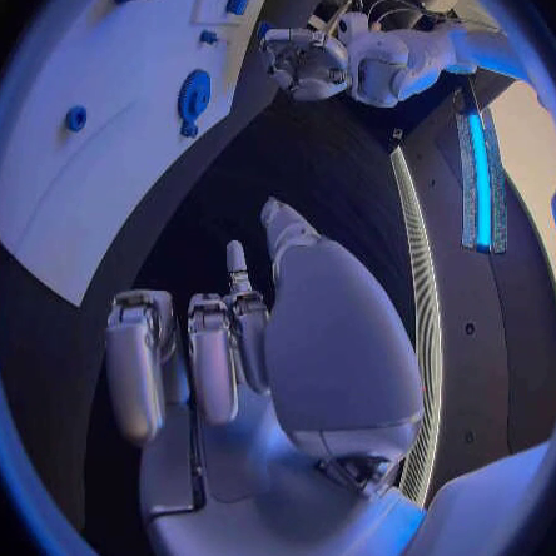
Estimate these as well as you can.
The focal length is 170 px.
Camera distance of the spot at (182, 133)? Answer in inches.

7.5

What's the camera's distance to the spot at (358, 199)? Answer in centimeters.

113.7

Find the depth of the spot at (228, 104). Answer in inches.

10.8

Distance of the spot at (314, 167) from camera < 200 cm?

yep

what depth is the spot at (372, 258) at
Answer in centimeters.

100.8

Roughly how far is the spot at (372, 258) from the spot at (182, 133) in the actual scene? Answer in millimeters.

1121

